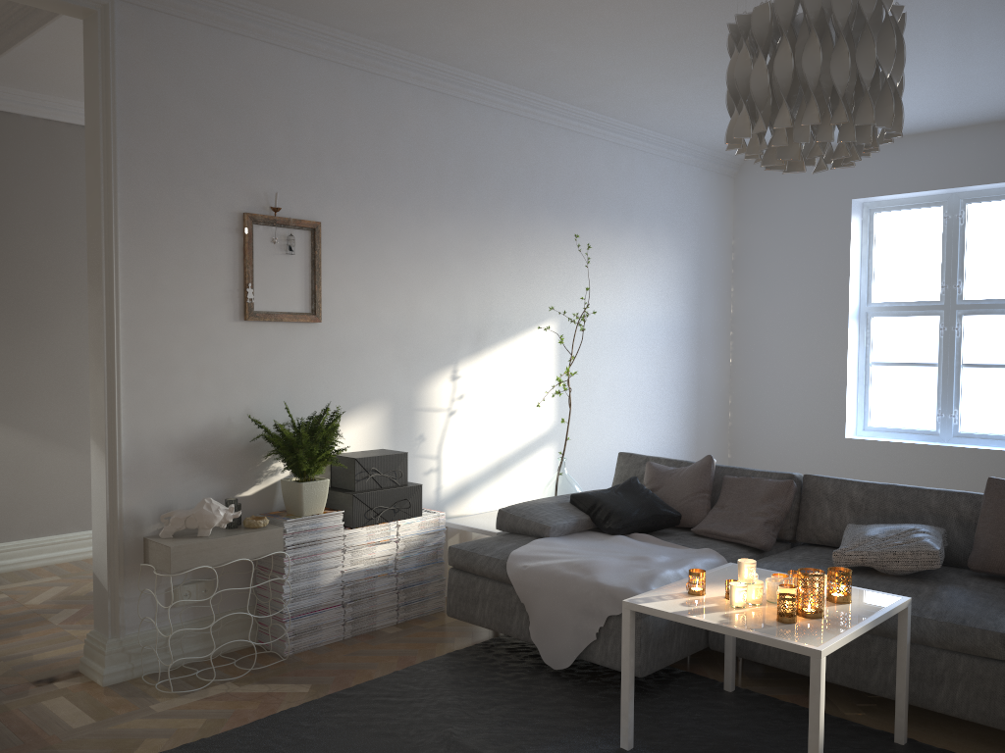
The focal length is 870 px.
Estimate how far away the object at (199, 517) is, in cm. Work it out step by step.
Opposite edges: (159, 534), (234, 507)
Real size ≈ 32.0 cm
Size in pixels = √((234 - 159)² + (534 - 507)²) = 80 px
Depth = focal length · real size / size in pixels = 870 · 32.0 / 80 = 348.0 cm
